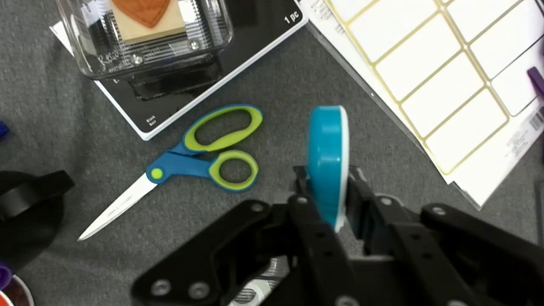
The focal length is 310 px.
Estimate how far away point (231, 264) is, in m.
0.101
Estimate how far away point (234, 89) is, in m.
0.311
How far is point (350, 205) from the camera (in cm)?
15.5
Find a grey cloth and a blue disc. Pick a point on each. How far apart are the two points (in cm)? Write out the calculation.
Grey cloth: at (72, 136), depth ≈ 28.9 cm
Blue disc: at (329, 130), depth ≈ 16.2 cm
Gap in the image plane ≈ 21.4 cm
Depth gap = 28.9 − 16.2 = 12.7 cm
Straight-line distance = √(gap in the image plane² + depth gap²) = √(21.4² + 12.7²) = 24.9 cm
